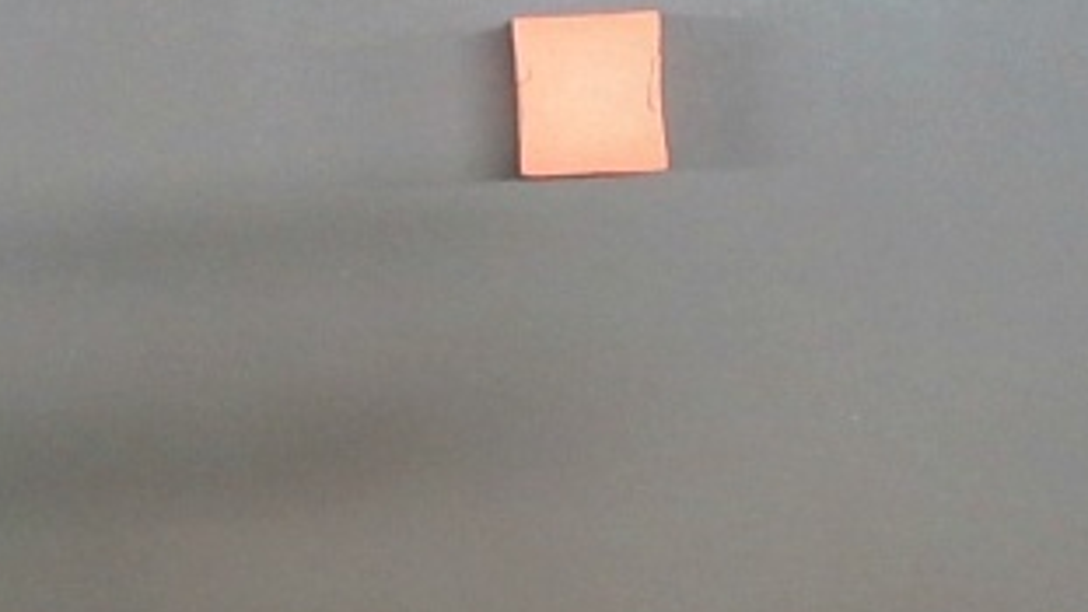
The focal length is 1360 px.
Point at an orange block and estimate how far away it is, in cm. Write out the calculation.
Pixel: (592, 117)
Edge pixels: (585, 16), (594, 173)
Size in pixels = sqrt((594 - 585)**2 + (173 - 16)**2) = 157 px
Physical size ~ 6.3 cm
Distance from the camera = focal length * physical size / size in pixels = 1360 * 6.3 / 157 = 54.6 cm
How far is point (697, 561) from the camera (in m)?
0.633
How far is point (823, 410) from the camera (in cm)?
61.8
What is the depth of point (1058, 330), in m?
0.607
